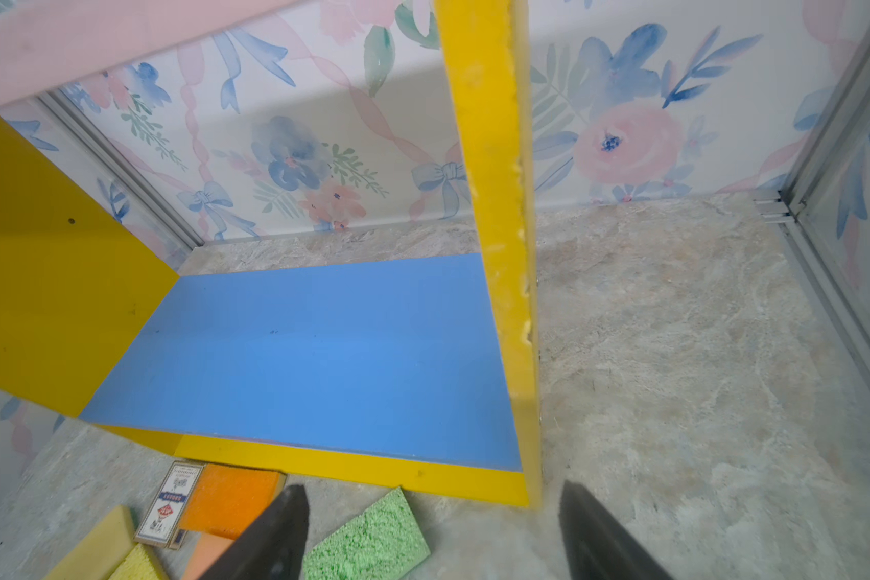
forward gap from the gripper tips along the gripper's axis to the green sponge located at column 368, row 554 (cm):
13.7
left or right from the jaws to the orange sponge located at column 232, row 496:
left
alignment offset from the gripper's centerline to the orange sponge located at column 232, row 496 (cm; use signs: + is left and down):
[24.0, 29.4]
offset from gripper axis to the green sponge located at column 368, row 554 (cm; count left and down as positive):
[6.0, 26.6]
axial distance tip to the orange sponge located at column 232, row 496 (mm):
216
